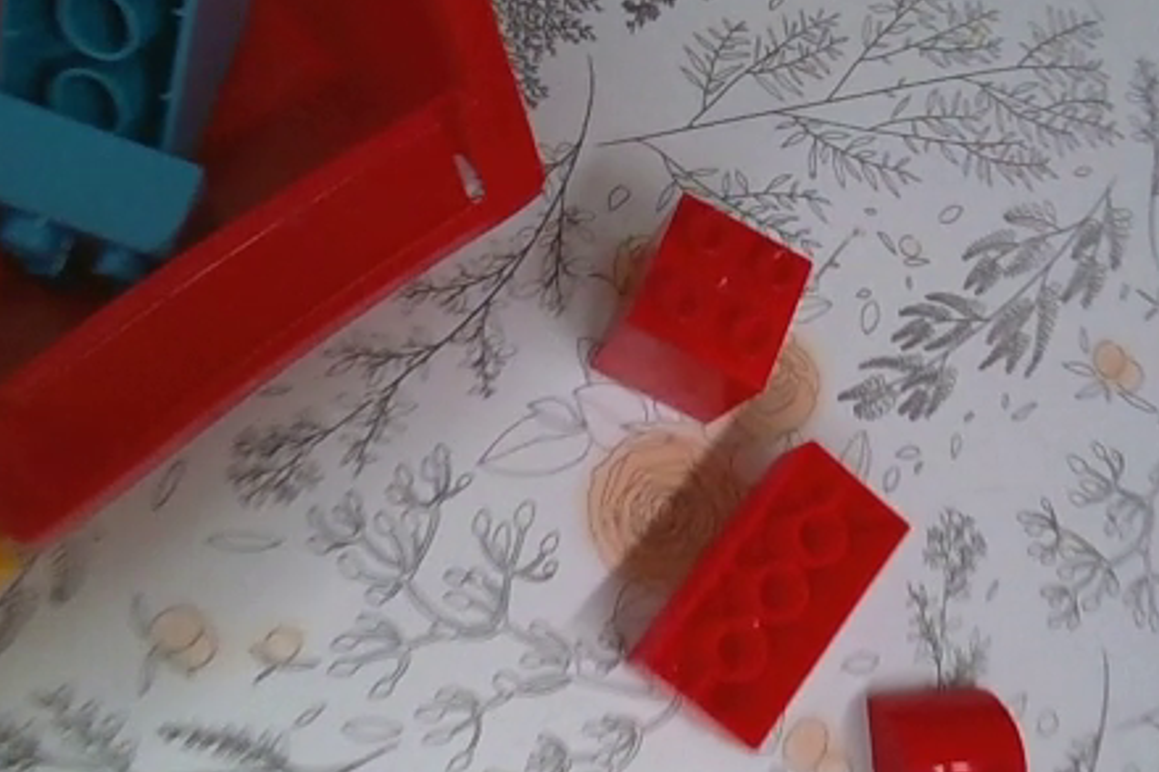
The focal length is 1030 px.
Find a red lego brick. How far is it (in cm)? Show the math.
Pixel: (783, 578)
Opposite edges: (692, 702), (857, 480)
Size in pixels = sqrt((857 - 692)**2 + (702 - 480)**2) = 277 px
True size ~ 6.2 cm
Distance = focal length * true size / size in pixels = 1030 * 6.2 / 277 = 23.1 cm
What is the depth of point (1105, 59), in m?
0.30
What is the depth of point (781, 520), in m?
0.23
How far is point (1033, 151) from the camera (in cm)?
28.7
